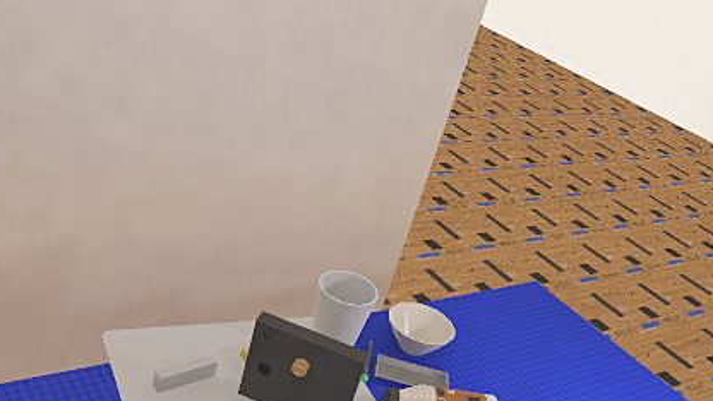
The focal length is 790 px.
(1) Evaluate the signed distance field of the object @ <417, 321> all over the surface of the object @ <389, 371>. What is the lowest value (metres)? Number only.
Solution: 0.023
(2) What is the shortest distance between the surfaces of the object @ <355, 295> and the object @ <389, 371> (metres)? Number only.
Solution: 0.037
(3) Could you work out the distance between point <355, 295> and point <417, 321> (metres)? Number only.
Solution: 0.134
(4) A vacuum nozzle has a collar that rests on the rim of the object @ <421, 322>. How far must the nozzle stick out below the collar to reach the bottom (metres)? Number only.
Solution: 0.046
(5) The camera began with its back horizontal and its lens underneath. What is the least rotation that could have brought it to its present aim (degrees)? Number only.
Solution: 65
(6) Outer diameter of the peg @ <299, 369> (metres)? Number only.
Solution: 0.020
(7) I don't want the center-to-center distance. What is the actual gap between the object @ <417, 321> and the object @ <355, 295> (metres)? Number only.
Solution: 0.048
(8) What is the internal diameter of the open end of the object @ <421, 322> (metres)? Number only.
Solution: 0.100
